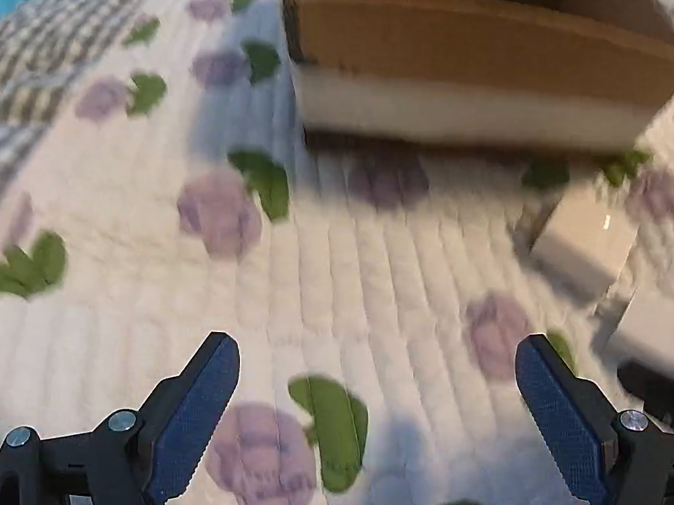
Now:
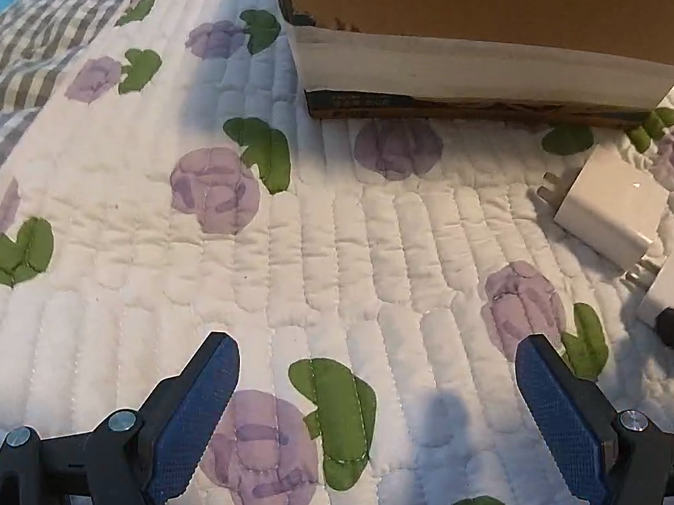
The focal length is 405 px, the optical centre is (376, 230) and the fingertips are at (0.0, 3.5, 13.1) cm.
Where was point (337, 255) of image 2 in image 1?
[332, 280]
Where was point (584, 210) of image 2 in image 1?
[558, 245]
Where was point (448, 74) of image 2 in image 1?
[438, 116]
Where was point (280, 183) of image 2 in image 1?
[280, 211]
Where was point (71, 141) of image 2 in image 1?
[81, 159]
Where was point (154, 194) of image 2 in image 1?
[162, 215]
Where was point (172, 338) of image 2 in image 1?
[180, 355]
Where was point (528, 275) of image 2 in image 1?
[505, 303]
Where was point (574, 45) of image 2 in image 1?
[556, 90]
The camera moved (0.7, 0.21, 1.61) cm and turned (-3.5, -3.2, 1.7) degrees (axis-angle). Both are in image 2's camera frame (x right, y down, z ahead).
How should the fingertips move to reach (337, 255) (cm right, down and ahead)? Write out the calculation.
In image 1: (332, 280)
Lens distortion: small
Corrected for the turn = (332, 280) rotated by (3.5, 3.2, -1.7) degrees = (356, 256)
Disparity in x = 356 - 337 = 19 px
Pixels from centre = 356 - 376 = -20 px
Depth = (focal length × move right - pixels from centre × move ahead) / disparity = (405 × 0.7 - (-20) × 1.61) / 19 = (283.5 - (-32.2)) / 19 = 315.7 / 19 = 16.6 cm
Right of the camera = (x - centre x) × depth / focal length = (337 - 376) × 16.6 / 405 = -1.6 cm
Down from the camera = (y - centre y) × depth / focal length = (255 - 230) × 16.6 / 405 = 1.0 cm
Offset = (right, down, depth) - fingertips = (-1.6, 1.0, 16.6) - (0.0, 3.5, 13.1) = (-1.6, -2.5, 3.5) cm
Between the fingers? no
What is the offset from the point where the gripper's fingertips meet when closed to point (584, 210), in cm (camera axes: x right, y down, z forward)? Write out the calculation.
In image 1: (558, 245)
Lens distortion: too large to triangulate
Depth ≈ 17.6 cm
Right of the camera ≈ 10.0 cm
Down from the camera ≈ -0.9 cm
Offset = (right, down, depth) - fingertips = (10.0, -0.9, 17.6) - (0.0, 3.5, 13.1) = (10.0, -4.4, 4.5) cm
Between the fingers? no
